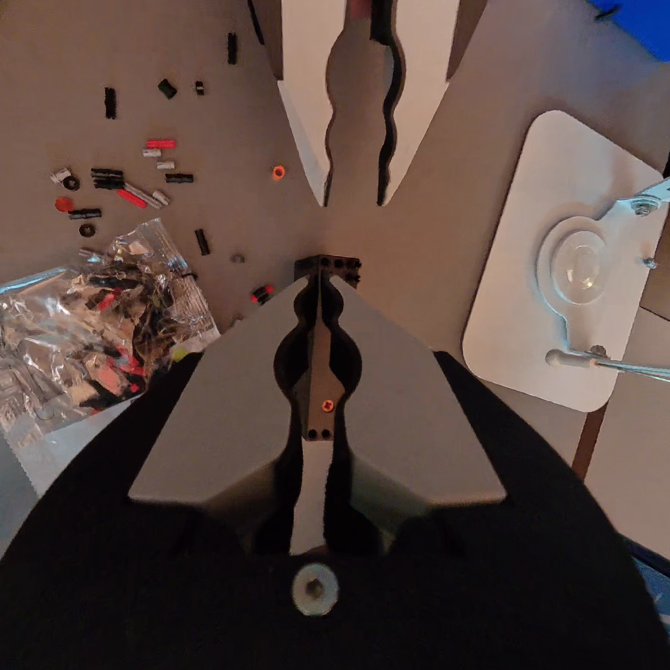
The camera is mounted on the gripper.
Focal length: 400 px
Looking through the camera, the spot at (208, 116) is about 23.8 centimeters away.
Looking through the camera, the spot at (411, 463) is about 7.1 centimeters away.
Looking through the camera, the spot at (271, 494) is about 7.2 centimeters away.
